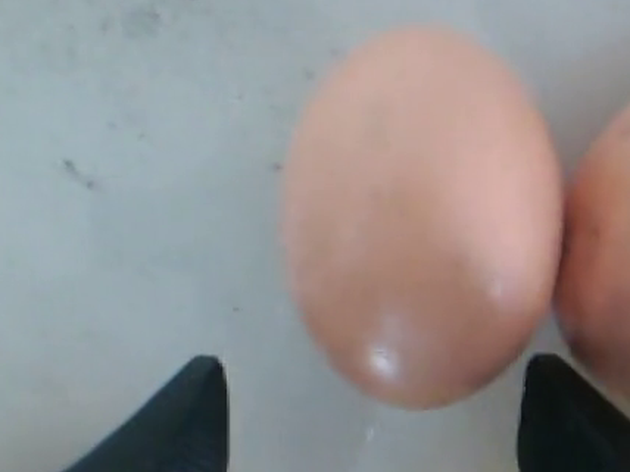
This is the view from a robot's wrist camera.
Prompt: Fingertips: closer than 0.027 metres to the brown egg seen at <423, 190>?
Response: No

